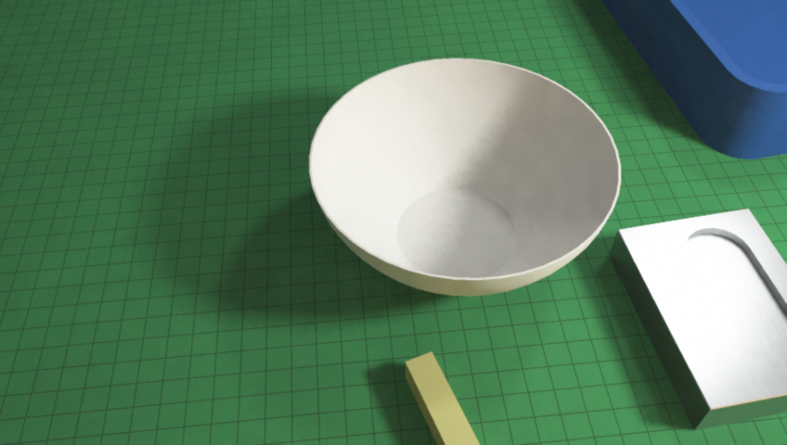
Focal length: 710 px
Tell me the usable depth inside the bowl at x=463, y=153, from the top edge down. approx. 70 millimetres
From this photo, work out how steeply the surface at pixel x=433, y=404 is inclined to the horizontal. approx. 1 degree
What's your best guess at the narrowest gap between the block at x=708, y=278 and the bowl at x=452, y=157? approx. 26 millimetres
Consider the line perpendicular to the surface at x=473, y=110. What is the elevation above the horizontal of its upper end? approx. 33 degrees
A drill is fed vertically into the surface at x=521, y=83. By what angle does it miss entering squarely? approx. 76 degrees
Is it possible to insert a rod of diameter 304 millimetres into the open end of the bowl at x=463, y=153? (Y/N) N
